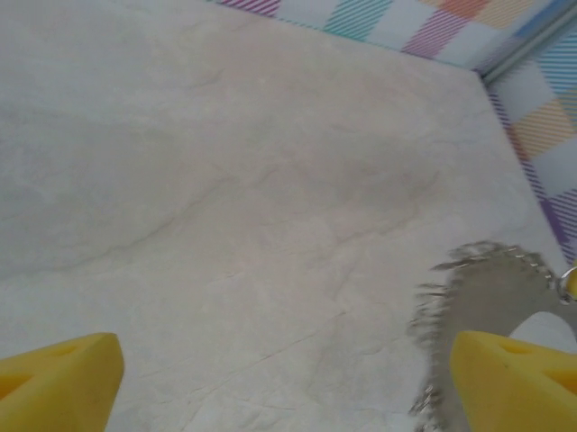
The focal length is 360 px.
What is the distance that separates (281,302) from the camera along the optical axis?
0.344 m

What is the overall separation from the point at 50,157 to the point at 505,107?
83.4 cm

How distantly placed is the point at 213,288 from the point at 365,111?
350mm

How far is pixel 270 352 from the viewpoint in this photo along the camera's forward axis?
32.1cm

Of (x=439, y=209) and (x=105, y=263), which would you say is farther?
(x=439, y=209)

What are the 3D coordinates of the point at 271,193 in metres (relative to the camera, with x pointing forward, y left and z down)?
(0.391, 0.013, -0.027)

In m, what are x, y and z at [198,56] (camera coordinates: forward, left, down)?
(0.424, 0.102, -0.194)

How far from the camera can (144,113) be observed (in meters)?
0.362

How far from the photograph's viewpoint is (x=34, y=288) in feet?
0.865

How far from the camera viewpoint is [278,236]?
37.3 cm

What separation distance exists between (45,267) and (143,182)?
0.356 ft

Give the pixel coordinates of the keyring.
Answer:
[569,283]

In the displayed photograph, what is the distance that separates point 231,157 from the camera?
0.386 m

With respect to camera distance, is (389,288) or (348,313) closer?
(348,313)

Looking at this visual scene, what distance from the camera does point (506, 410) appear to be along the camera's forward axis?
73 millimetres

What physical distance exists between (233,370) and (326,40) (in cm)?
48.8

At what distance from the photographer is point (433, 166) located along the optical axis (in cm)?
53.7

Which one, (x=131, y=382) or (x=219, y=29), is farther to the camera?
(x=219, y=29)
